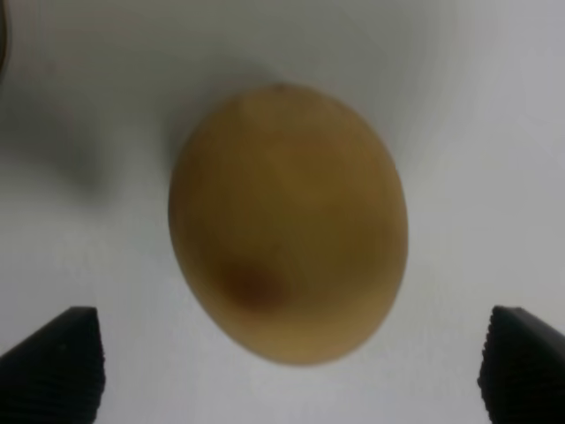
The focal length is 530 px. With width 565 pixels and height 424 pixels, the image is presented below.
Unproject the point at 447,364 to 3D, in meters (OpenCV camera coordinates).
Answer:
(0.066, 0.059, 0.212)

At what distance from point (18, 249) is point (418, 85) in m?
0.15

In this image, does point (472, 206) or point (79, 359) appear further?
point (472, 206)

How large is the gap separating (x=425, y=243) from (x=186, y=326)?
0.09m

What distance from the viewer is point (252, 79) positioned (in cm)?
17.6

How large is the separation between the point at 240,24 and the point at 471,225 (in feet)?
0.36

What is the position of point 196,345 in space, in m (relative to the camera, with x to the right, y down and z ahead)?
(-0.031, 0.048, 0.195)

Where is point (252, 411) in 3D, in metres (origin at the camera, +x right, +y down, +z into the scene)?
(-0.011, 0.074, 0.202)

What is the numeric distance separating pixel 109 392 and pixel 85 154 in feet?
0.28

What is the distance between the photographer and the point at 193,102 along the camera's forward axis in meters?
0.17

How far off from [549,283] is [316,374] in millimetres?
98

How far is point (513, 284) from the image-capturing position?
20.8 centimetres

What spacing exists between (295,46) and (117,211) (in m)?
0.08

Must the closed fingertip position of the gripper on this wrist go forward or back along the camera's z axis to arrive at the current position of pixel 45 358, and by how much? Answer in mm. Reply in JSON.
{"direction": "back", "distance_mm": 25}

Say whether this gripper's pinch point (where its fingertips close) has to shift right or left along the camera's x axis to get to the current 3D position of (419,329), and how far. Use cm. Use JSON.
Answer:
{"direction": "right", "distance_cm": 4.9}

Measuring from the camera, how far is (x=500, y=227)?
20.2cm

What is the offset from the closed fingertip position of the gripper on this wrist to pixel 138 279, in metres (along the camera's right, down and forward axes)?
(-0.054, -0.008, 0.067)

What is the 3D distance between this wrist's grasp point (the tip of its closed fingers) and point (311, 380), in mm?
90

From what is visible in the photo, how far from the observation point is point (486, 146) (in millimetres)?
194

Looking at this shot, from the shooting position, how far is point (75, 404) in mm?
107

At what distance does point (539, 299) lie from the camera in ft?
0.69

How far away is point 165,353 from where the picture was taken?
19.3 cm

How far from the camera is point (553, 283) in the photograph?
210mm
